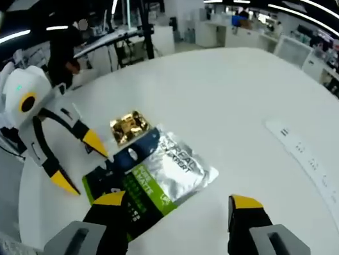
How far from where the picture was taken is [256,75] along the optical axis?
326 millimetres

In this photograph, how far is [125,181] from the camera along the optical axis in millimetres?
158

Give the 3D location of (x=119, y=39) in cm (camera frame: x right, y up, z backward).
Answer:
(-19.8, 34.4, -42.3)

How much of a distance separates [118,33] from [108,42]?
0.213 ft

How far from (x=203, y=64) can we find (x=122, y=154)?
1.168 feet

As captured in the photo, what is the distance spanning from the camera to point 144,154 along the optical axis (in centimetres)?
18.4

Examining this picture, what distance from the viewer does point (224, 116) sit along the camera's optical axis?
0.219 meters

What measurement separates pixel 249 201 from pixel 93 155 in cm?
22.1

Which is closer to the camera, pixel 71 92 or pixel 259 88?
pixel 259 88

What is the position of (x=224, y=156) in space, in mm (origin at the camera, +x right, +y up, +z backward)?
(73, -39, -167)

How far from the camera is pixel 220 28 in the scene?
7.948ft

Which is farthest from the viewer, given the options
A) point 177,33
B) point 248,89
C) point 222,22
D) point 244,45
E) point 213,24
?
point 177,33

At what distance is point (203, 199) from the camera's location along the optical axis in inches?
5.23

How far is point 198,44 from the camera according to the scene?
3.040m

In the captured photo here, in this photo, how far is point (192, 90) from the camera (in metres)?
0.285

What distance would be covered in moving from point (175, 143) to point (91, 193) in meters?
0.141

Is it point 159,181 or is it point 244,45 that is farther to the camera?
point 244,45
